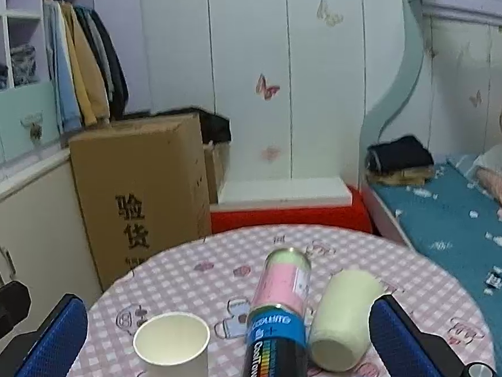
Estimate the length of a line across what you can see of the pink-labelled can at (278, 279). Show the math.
True size ≈ 6.3 cm
Endpoints: (260, 277), (309, 285)
Size in the image = sqrt((309 - 260)^2 + (285 - 277)^2) = 50 px
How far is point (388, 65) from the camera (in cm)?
162.7
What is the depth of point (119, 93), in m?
1.637
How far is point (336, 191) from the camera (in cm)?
166.6
